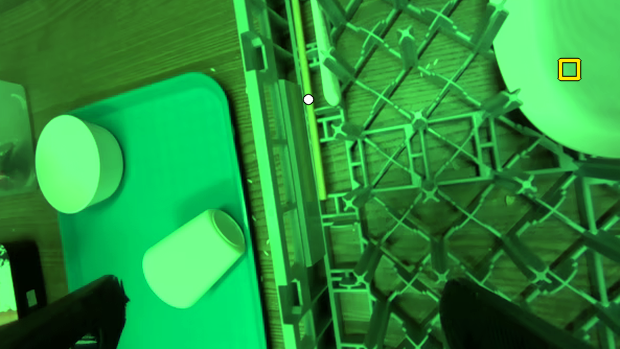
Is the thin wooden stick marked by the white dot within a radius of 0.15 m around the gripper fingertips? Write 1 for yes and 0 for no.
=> 0
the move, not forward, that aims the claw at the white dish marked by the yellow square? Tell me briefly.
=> It needs 0.174 m right and 0.042 m up.
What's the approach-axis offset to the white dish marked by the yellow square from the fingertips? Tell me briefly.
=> It's 0.142 m.
